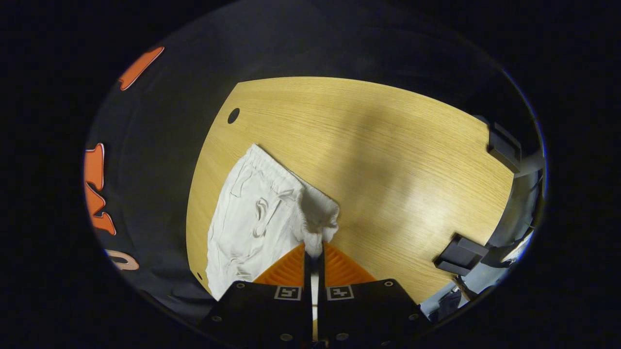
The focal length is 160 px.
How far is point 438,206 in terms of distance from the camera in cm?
13.5

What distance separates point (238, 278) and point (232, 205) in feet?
0.615

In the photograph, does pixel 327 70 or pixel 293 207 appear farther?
pixel 327 70

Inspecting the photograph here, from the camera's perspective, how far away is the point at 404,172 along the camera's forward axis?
0.533 feet

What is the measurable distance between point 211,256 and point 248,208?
0.839 feet

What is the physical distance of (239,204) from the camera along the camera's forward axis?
274 millimetres

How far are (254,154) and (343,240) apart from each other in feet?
0.723

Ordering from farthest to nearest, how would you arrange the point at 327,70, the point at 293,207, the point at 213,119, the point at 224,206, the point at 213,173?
the point at 327,70
the point at 213,119
the point at 213,173
the point at 224,206
the point at 293,207

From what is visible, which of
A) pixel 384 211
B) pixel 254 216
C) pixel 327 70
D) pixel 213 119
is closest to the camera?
pixel 384 211

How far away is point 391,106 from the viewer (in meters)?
0.177

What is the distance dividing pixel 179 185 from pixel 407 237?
61.4 centimetres

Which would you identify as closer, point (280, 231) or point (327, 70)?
point (280, 231)

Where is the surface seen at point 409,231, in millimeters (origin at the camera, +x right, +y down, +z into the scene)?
(117, 73, 148)

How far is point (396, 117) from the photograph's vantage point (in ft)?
0.568

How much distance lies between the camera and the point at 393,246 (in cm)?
15.3

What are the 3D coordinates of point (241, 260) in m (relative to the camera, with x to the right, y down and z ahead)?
(-0.142, 0.192, 0.253)

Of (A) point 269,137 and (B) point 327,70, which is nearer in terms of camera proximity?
(A) point 269,137

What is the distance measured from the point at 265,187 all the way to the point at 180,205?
442 mm

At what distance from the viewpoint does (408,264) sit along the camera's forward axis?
137 mm

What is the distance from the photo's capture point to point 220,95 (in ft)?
1.254

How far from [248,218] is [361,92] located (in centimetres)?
31.3

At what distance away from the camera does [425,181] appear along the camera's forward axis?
0.148m

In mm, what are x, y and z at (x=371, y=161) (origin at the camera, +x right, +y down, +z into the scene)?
(76, -24, 183)
